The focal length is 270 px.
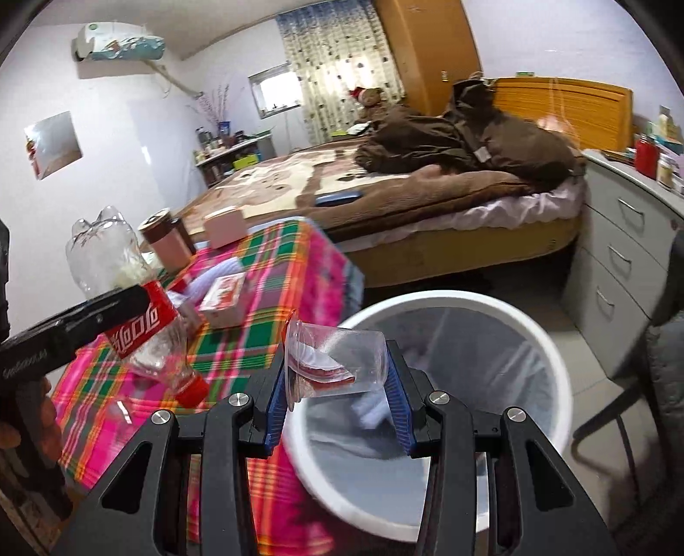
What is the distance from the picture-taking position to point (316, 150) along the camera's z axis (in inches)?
65.98

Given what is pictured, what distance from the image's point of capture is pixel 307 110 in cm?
226.1

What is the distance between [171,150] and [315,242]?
2.23m

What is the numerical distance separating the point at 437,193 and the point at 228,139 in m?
2.54

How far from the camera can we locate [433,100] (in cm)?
157.2

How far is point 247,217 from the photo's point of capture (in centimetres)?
83.9

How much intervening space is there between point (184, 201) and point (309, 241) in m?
2.11

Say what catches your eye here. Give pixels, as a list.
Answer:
- bed (384,186)
- crumpled clear plastic cup (332,362)
- white trash bin (552,342)

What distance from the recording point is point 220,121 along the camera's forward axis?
7.530ft

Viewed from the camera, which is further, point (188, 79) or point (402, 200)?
point (188, 79)

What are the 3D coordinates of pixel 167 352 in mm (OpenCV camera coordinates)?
(-114, 48, 142)

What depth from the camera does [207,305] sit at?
11.95 inches

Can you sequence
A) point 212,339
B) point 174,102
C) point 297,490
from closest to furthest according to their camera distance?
point 297,490
point 212,339
point 174,102

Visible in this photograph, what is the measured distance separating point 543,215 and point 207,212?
124.2 cm

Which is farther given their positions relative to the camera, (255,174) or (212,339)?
(255,174)

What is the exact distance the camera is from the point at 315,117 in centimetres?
230.2

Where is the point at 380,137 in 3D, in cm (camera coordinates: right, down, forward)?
(14.1, -50.2, 85.5)

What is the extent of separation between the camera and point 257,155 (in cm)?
222.4
